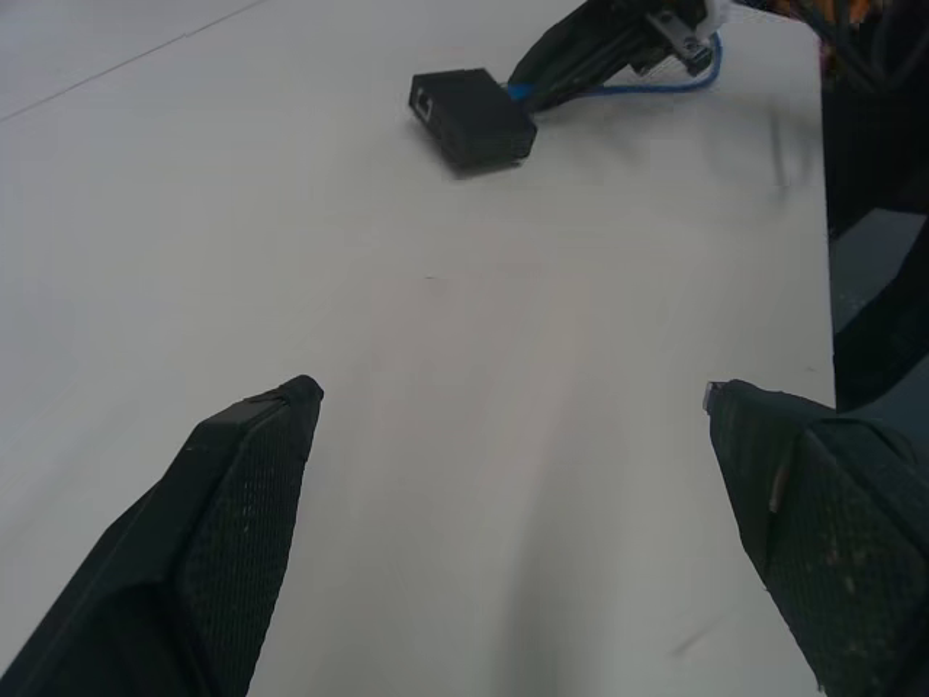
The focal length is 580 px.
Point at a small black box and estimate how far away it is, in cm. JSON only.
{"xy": [482, 129], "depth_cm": 26.8}
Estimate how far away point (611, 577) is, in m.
0.169
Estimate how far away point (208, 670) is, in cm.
6.2
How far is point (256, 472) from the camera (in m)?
0.074
